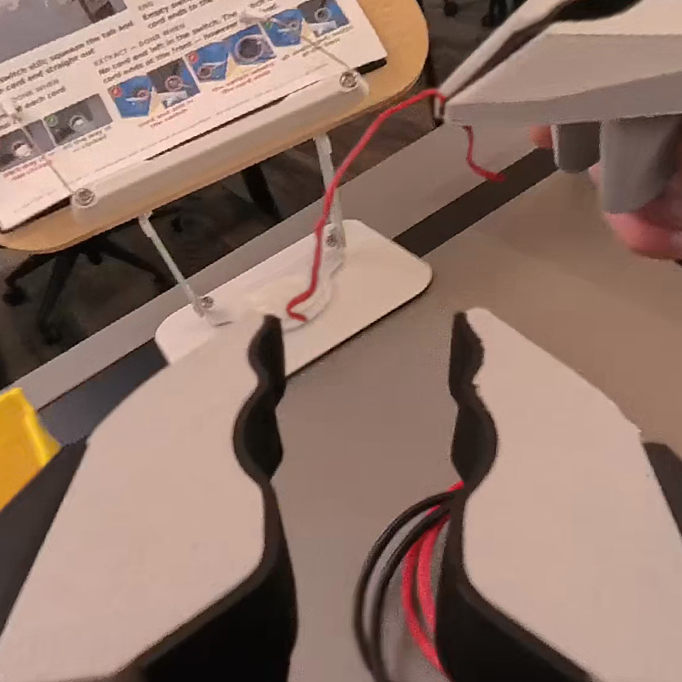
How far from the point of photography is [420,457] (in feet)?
1.381

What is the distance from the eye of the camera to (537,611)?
0.218 ft

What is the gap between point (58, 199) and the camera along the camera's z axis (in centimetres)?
43.5

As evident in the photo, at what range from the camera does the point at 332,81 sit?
447mm

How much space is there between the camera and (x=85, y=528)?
0.258ft

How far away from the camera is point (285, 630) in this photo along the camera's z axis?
0.074 metres

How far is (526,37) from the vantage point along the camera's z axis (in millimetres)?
147

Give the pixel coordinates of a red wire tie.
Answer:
(331, 193)
